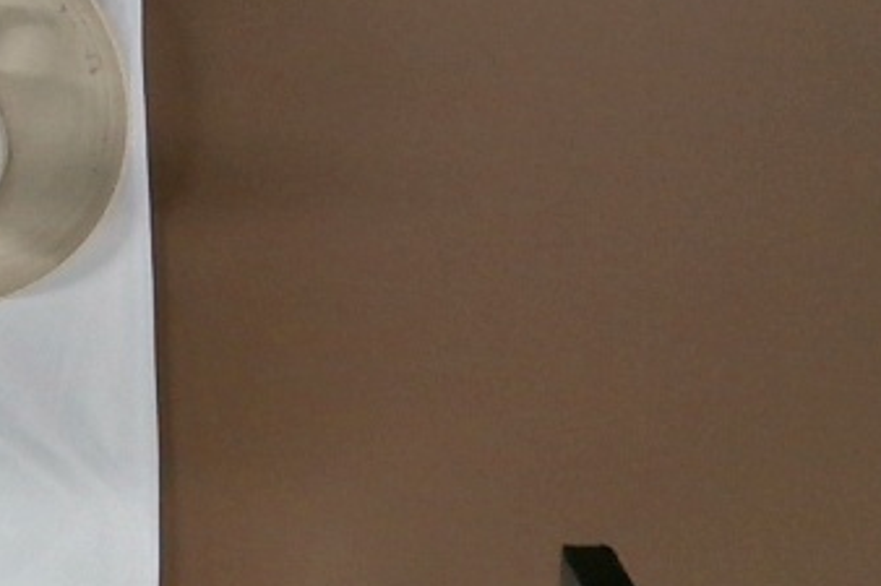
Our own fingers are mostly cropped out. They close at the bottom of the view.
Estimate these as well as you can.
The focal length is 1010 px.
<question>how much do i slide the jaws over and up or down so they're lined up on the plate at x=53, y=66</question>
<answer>Move 5.3 in left and 3.4 in up.</answer>
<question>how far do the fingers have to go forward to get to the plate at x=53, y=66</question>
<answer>15.2 in in the pointing direction.</answer>
